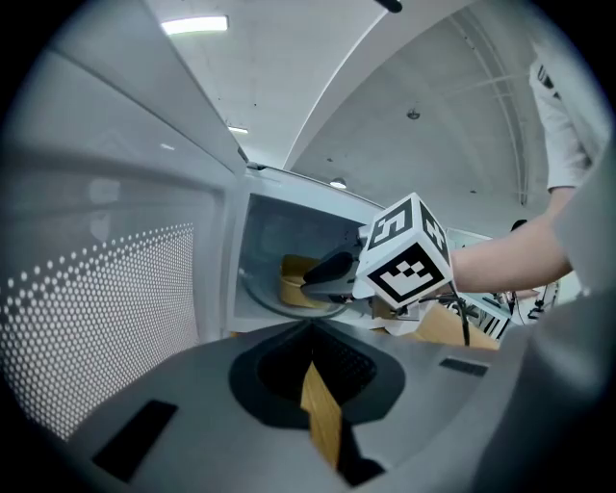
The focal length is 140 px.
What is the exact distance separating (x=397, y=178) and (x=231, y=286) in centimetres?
568.7

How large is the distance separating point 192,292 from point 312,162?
6064 millimetres

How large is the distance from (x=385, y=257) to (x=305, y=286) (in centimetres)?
14.1

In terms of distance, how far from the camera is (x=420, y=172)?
3.362 meters

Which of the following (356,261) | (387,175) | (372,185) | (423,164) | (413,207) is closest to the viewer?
(413,207)

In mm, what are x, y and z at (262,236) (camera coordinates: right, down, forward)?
(-135, -30, 421)

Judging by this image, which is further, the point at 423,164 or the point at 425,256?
the point at 423,164

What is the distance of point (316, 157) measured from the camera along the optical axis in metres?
4.724

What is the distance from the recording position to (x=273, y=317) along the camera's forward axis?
0.215 meters

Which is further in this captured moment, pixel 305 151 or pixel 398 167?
pixel 305 151

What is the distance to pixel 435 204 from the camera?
4542mm

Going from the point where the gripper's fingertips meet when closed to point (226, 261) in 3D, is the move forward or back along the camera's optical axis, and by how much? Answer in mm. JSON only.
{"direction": "forward", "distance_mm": 34}

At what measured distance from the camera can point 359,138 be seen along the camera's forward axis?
9.951ft

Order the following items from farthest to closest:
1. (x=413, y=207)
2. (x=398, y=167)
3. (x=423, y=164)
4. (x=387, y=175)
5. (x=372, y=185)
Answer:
(x=372, y=185), (x=387, y=175), (x=398, y=167), (x=423, y=164), (x=413, y=207)

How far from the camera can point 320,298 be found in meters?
0.198

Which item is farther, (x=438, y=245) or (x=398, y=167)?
(x=398, y=167)

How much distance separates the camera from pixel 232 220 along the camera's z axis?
0.138 m

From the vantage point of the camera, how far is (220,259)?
12.4 cm

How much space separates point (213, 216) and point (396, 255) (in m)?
0.143

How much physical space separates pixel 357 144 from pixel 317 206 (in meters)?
4.352

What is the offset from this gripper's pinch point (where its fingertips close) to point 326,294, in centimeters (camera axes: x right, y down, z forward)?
(1.8, 1.0, 7.5)

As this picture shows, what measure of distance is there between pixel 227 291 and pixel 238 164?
0.143 metres

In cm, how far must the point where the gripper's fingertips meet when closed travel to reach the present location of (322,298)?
8.9

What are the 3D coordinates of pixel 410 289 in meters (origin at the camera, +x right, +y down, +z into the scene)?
(0.092, 0.039, 0.111)

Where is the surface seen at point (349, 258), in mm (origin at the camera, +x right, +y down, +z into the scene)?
(61, 18, 204)

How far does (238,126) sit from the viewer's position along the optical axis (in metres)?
3.333

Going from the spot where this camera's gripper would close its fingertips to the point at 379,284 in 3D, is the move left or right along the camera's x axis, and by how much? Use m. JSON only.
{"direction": "right", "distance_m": 0.057}
